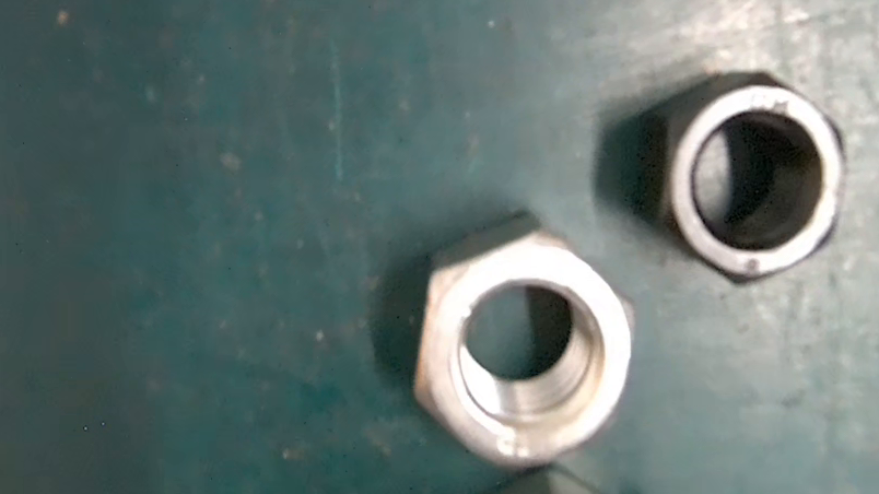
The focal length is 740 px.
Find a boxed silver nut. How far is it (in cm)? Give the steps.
Position in the image: (752, 218)
Opposite edges: (664, 177), (843, 177)
Size in the image = 843 - 664 = 179 px
Real size ≈ 2.0 cm
Distance from the camera = focal length · real size / size in the image = 740 · 2.0 / 179 = 8.3 cm
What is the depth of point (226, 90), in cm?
8.9
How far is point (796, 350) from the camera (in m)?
0.10
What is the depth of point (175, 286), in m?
0.09
